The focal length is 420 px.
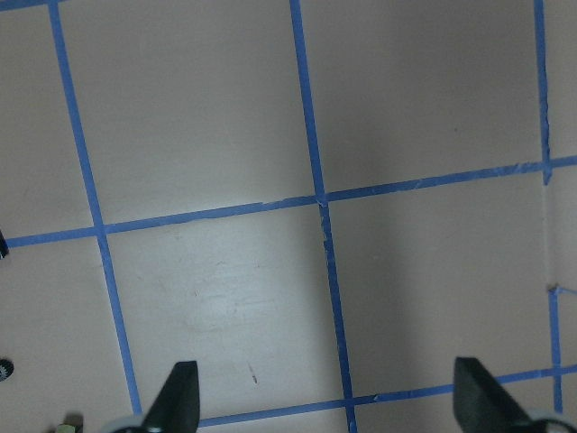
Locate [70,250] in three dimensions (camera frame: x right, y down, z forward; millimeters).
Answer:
(-238, 35, 452)

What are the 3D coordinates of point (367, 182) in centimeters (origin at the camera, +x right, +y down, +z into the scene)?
(8.1, -3.8, 44.5)

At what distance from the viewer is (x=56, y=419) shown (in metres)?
0.479

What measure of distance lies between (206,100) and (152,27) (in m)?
0.088

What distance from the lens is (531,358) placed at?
0.474 meters

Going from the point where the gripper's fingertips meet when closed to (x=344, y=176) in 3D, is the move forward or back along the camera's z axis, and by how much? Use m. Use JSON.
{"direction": "forward", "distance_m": 0.283}

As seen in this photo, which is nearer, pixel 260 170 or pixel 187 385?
pixel 187 385

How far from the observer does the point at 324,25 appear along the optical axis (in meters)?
0.422

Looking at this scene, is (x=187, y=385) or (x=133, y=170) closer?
(x=187, y=385)

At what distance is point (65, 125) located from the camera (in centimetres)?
43.4

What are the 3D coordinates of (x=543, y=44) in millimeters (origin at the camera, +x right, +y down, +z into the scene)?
(258, -178, 426)

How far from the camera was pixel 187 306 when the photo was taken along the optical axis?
1.518ft

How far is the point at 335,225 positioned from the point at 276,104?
0.143 metres

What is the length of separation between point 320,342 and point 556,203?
0.297 meters

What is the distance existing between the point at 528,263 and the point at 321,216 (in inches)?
9.22

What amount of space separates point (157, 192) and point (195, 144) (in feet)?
0.214

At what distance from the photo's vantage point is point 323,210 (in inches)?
17.67

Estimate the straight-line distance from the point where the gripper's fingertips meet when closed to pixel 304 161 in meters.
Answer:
0.305

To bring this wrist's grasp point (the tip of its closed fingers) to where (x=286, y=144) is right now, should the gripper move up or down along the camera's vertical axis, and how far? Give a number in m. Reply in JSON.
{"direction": "up", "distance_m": 0.134}

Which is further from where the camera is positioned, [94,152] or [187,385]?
[94,152]

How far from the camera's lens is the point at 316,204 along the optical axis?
44.8 cm

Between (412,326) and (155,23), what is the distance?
1.378ft

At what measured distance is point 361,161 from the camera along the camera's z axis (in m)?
0.441

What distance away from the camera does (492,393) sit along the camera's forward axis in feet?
0.389

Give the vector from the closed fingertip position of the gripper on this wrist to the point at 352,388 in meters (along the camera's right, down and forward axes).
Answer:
(0.057, 0.137, 0.318)
